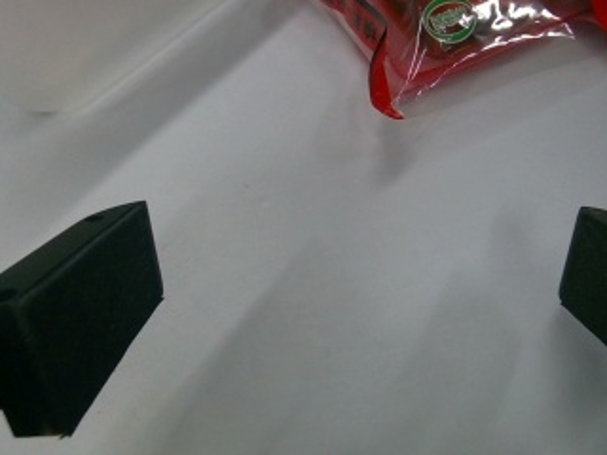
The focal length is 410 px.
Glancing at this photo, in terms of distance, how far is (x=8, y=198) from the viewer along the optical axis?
0.168 meters

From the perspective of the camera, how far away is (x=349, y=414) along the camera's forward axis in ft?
0.354

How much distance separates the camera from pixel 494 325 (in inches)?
4.31

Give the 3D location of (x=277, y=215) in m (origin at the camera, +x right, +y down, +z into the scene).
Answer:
(-0.008, -0.004, 0.139)

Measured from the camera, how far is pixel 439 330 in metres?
0.112

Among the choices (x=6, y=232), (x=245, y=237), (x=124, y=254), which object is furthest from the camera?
(x=6, y=232)

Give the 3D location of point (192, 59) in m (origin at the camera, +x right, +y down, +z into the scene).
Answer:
(-0.048, -0.073, 0.183)

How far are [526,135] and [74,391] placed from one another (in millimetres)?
140

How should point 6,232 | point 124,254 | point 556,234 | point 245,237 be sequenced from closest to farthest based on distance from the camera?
point 124,254 → point 556,234 → point 245,237 → point 6,232

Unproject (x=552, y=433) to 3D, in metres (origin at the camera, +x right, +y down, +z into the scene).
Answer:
(0.061, 0.050, 0.096)

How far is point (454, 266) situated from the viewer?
0.119 m

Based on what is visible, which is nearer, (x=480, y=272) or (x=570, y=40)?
(x=480, y=272)

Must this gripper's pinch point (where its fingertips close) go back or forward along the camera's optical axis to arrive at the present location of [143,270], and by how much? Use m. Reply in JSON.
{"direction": "back", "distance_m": 0.024}

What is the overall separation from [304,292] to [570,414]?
0.250 feet

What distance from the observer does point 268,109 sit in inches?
6.33

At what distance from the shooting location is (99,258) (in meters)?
0.074

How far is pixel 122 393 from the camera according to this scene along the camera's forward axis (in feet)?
0.407

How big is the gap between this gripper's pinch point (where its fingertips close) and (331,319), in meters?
0.028

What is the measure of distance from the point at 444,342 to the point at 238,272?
6.6cm

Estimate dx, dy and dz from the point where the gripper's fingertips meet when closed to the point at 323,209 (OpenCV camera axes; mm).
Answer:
(-11, -8, 26)

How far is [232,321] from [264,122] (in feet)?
0.249

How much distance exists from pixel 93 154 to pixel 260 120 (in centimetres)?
6.9

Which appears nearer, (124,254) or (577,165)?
(124,254)

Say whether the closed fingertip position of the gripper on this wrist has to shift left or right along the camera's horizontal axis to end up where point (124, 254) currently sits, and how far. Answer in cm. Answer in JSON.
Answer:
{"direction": "left", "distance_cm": 5.2}

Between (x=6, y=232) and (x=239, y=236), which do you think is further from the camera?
(x=6, y=232)

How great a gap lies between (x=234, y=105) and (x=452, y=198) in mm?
92

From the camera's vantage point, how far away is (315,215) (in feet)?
0.446
